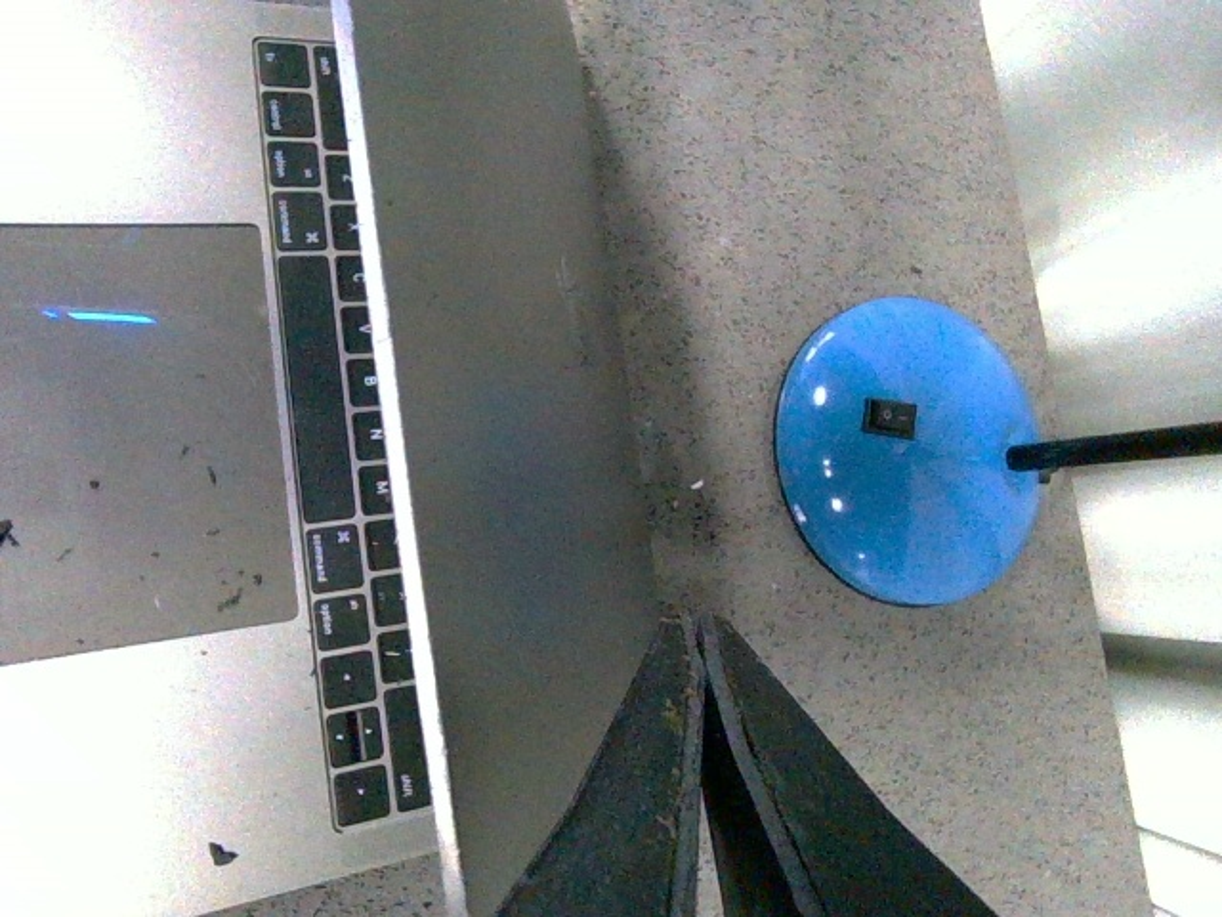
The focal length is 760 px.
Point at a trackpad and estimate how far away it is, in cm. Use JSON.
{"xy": [142, 459], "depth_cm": 23.8}
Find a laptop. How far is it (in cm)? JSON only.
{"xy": [329, 616], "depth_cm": 24.9}
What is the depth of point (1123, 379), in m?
0.364
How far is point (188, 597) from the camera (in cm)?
23.7
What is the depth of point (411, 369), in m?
0.099
